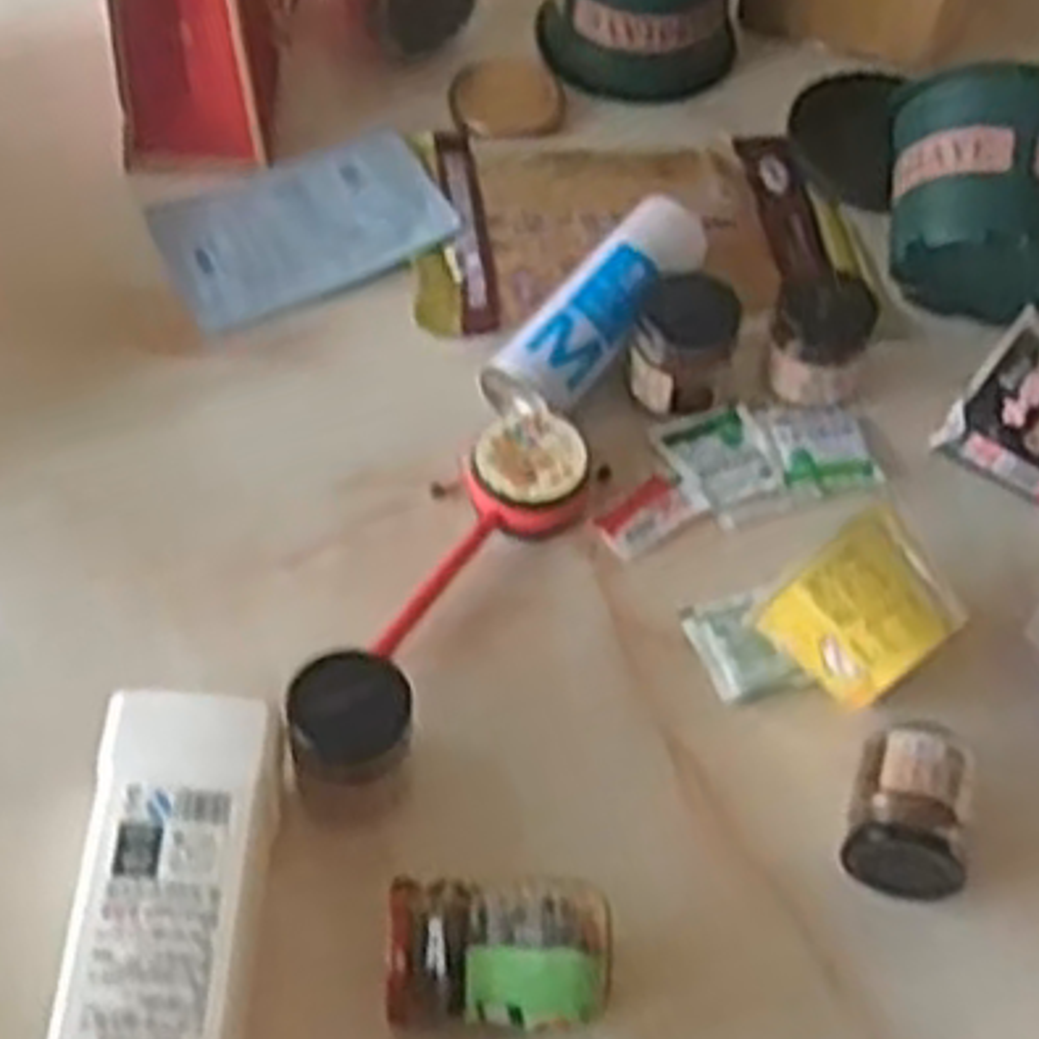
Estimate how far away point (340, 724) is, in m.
0.749
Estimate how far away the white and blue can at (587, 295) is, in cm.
95.3
